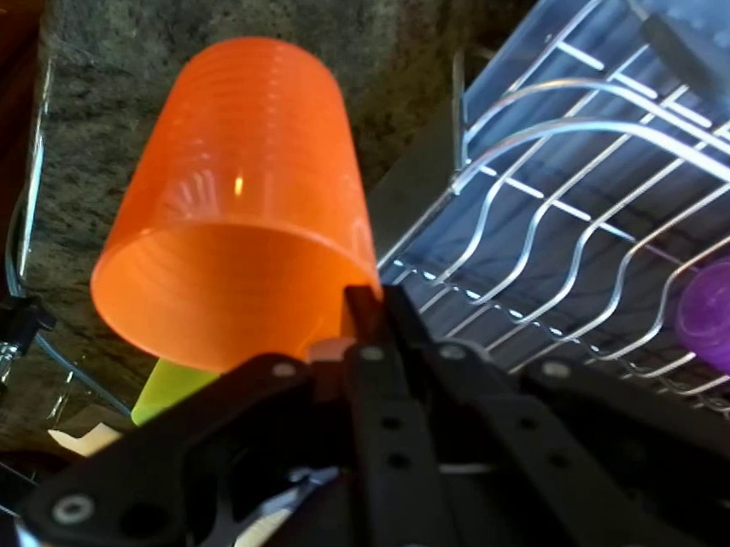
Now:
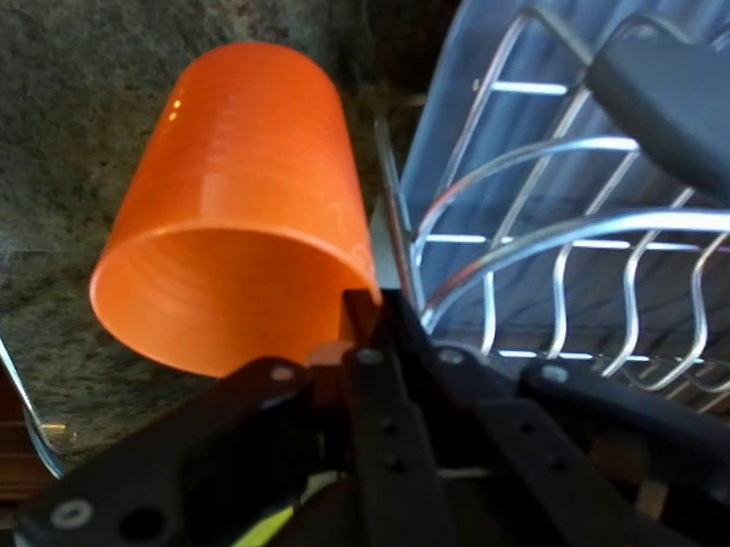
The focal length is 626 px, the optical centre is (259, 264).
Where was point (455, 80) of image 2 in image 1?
[525, 41]
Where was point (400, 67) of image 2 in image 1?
[484, 24]
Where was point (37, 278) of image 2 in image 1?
[113, 98]
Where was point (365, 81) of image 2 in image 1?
[454, 25]
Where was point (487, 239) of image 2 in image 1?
[495, 178]
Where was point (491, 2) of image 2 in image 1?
out of view
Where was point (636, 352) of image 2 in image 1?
[553, 326]
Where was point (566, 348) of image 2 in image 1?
[504, 307]
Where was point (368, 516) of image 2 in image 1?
on the gripper
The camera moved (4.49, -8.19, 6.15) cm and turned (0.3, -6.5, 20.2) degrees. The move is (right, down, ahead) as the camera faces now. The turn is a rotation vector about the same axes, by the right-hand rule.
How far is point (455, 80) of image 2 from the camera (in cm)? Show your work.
Match in image 1: (525, 41)
Lens distortion: small
Corrected for the turn = (525, 41) rotated by (-0.3, 6.5, -20.2) degrees = (511, -61)
Disparity in y = -61 - 80 = -141 px
Pixels from centre = -61 - 264 = -325 px
Depth = (focal length * move down - pixels from centre * move ahead) / disparity = (626 * (-8.19) - (-325) * 6.15) / (-141) = (-5126.94 - (-1998.75)) / (-141) = -3128.19 / (-141) = 22.2 cm
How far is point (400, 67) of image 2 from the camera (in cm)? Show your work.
Match in image 1: (484, 24)
Lens distortion: small
Corrected for the turn = (484, 24) rotated by (-0.3, 6.5, -20.2) degrees = (464, -60)
Disparity in y = -60 - 67 = -127 px
Pixels from centre = -60 - 264 = -324 px
Depth = (focal length * move down - pixels from centre * move ahead) / disparity = (626 * (-8.19) - (-324) * 6.15) / (-127) = (-5126.94 - (-1992.6)) / (-127) = -3134.34 / (-127) = 24.7 cm
